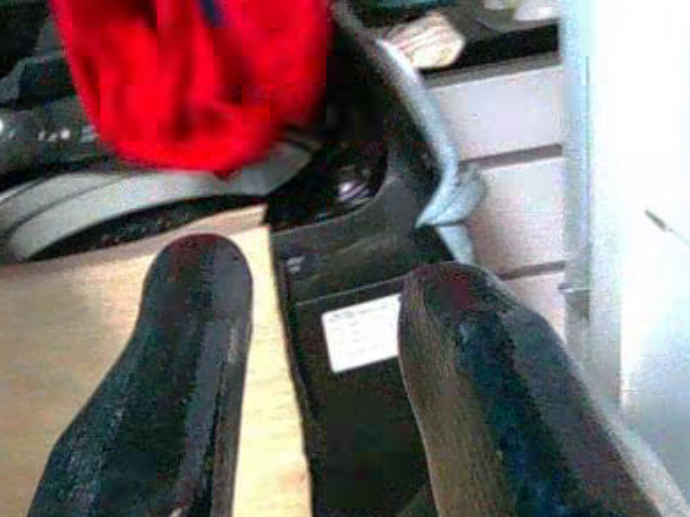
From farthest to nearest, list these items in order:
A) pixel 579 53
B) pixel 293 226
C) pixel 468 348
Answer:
pixel 293 226 → pixel 579 53 → pixel 468 348

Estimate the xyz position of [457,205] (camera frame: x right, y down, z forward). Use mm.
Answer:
(72, -35, 468)

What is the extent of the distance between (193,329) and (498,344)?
0.103ft

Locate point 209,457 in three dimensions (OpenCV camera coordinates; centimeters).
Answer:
(-1.2, 1.8, 6.3)

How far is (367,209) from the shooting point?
1.497 ft

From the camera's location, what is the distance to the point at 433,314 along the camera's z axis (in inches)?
3.45

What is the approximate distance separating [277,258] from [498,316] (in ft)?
1.24

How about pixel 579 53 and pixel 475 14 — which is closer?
pixel 579 53

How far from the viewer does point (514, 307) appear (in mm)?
83

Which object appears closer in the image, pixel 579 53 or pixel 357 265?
pixel 579 53

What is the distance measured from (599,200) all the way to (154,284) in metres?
0.29

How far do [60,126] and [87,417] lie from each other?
66.1 cm

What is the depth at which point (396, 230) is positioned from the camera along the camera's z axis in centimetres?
46.1

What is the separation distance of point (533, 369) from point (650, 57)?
0.842ft

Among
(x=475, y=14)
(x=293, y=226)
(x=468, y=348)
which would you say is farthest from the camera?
(x=475, y=14)

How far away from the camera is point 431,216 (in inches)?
18.15

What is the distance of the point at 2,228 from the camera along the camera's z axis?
0.63 m

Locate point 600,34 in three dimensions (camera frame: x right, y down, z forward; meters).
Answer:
(0.104, -0.092, 0.298)

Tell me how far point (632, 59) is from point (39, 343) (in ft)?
1.18

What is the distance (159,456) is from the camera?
6.0cm

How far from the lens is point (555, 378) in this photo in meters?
0.07

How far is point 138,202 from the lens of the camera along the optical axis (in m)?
0.61

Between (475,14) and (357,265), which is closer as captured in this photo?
(357,265)
